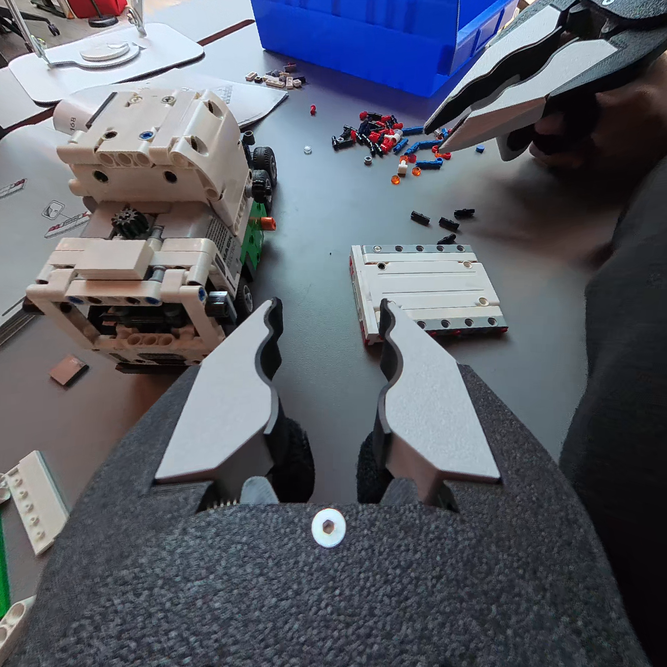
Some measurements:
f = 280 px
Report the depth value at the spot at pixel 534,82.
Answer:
18.1cm from the camera.
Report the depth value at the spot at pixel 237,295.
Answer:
16.8cm from the camera.
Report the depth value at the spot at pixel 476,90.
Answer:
20.7cm from the camera.
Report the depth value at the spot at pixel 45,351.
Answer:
18.3cm from the camera.
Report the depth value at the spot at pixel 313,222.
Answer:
23.7cm from the camera.
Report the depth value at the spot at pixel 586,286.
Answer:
19.6cm from the camera.
